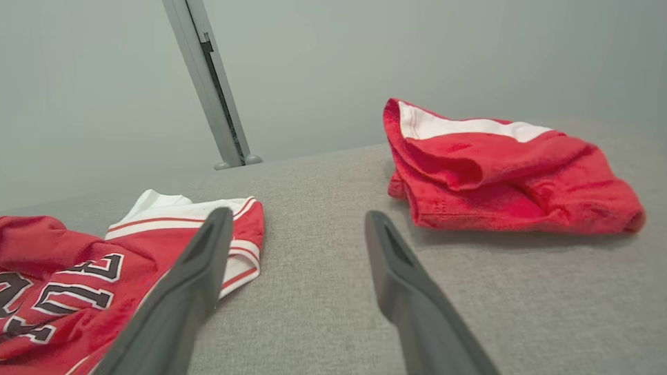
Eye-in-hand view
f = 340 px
pixel (132,35) distance to camera: 623mm.
pixel (633,37) distance to camera: 646mm.
pixel (314,15) distance to camera: 628mm.
pixel (291,242) distance to camera: 277mm.
pixel (58,321) distance to camera: 207mm.
